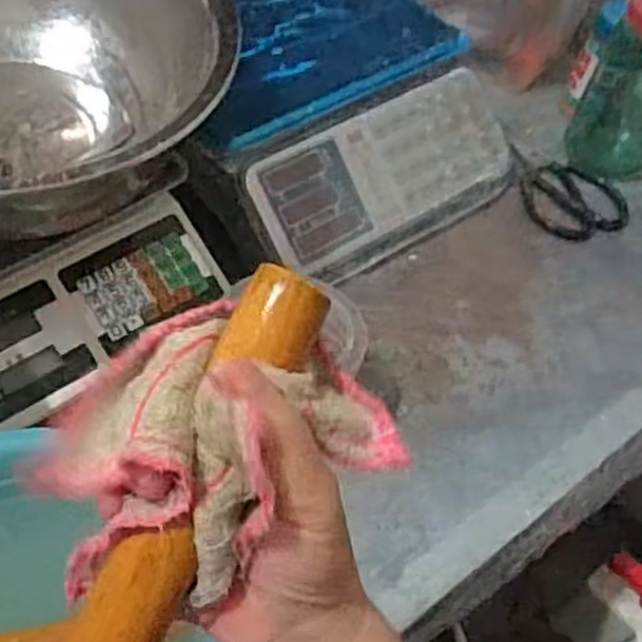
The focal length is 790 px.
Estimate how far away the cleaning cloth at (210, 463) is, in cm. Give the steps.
Edges: (64, 589), (348, 368)
Physical span: about 13.0 cm
Span in the image = sqrt((348 - 64)^2 + (589 - 368)^2) = 360 px
Depth = focal length * physical span / span in the image = 790 * 13.0 / 360 = 28.5 cm
